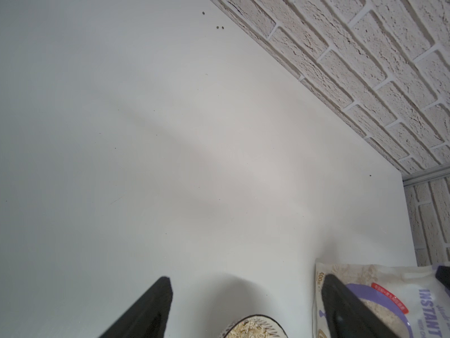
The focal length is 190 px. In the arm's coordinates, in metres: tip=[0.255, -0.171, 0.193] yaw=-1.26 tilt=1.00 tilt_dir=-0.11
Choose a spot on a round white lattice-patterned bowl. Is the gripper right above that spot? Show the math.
Round white lattice-patterned bowl: at (265, 322)
Spot straight below the gripper: (172, 269)
Gap right in the image ≈ 0.103 m
Gap up in the image ≈ -0.055 m
Image right, in the arm's axes = (cos(yaw), sin(yaw)) = (cos(-1.26), sin(-1.26)) = (0.306, -0.952)
Image up, in the arm's axes = (-sin(yaw), cos(yaw)) = (0.952, 0.306)
Move = gap right × image right + gap up × image up = 0.103 × (0.306, -0.952) + (-0.055) × (0.952, 0.306) = (-0.021, -0.115) m
Goal = tip + move = (0.255, -0.171) + (-0.021, -0.115) = (0.234, -0.286) m
Distance to move = √((-0.021)² + (-0.115)²) = 0.117 m
Lined up (within 0.02 m)? 0.117 ≥ 0.02, so no
